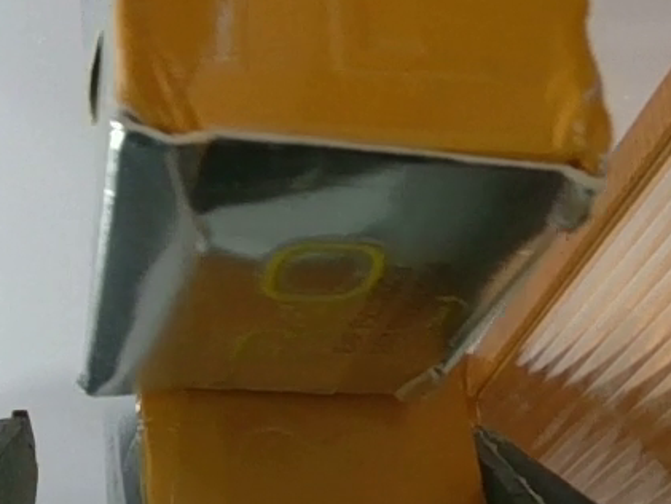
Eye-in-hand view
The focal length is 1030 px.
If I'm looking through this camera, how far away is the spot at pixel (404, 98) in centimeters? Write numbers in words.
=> Eight centimetres
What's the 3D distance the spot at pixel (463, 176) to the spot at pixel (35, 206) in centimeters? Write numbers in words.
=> Fifty-eight centimetres
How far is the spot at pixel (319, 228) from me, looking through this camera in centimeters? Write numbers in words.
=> Nine centimetres
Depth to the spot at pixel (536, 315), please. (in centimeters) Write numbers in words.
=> Forty-one centimetres
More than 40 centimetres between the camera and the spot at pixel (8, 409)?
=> Yes
